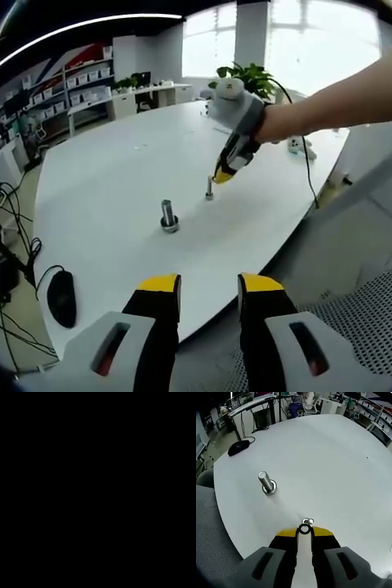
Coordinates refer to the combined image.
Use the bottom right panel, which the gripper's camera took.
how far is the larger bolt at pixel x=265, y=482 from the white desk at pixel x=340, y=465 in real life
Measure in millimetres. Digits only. 234
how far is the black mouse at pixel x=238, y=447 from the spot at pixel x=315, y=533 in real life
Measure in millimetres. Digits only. 393
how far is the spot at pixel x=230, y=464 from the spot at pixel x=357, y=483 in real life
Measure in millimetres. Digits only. 469
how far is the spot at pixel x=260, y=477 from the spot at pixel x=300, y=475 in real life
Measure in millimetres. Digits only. 114
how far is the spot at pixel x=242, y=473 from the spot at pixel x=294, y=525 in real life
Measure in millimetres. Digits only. 225
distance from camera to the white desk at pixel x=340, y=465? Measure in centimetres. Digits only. 25
